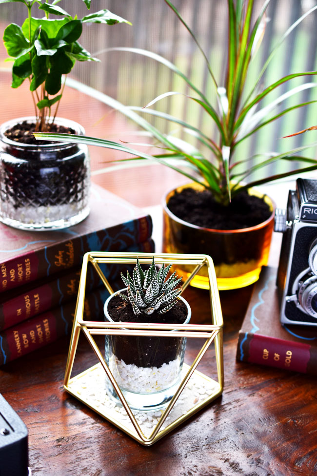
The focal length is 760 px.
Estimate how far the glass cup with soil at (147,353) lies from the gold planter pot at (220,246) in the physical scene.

Roughly 20.0 cm

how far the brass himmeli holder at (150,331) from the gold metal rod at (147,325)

Roughly 0.6 cm

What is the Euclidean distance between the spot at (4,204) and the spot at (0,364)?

Roughly 15.7 cm

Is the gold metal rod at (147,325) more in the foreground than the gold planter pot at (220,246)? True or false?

True

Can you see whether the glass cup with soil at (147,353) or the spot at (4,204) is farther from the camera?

The spot at (4,204)

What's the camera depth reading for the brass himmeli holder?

Roughly 60.2 cm

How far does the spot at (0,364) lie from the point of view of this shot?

Roughly 70.9 cm

